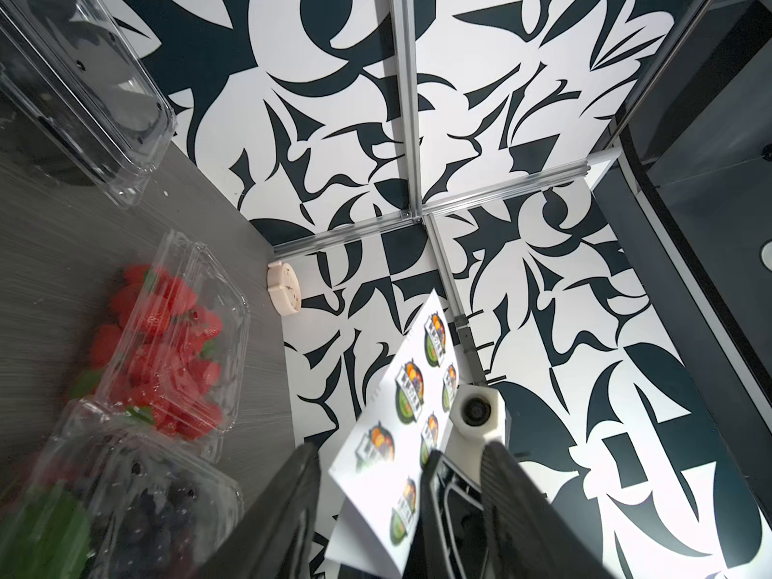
To be in line with the dark grape punnet at pixel (154,510), the fingertips should slide 19 centimetres left.
Moving straight along its axis, the tool tip reaches the level of the dark grape punnet at pixel (154,510) after 9 centimetres.
The up/down offset of the dark grape punnet at pixel (154,510) from the tool axis, in the end effector's frame, is 18 centimetres down.
